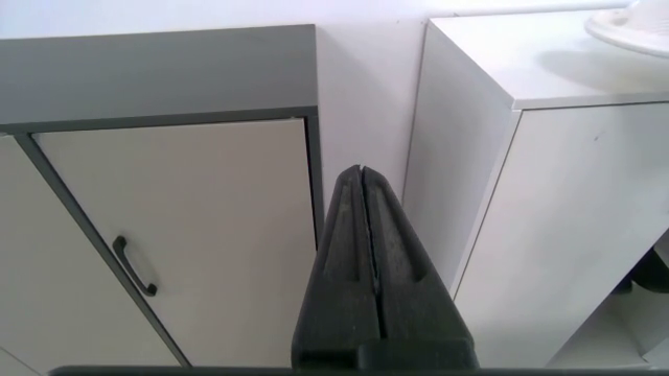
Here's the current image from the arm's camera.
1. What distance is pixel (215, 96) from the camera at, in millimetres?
312
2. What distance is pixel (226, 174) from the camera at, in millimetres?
326
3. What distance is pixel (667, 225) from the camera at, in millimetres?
434
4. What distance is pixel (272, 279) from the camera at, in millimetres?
443
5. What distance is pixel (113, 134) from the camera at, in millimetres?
289
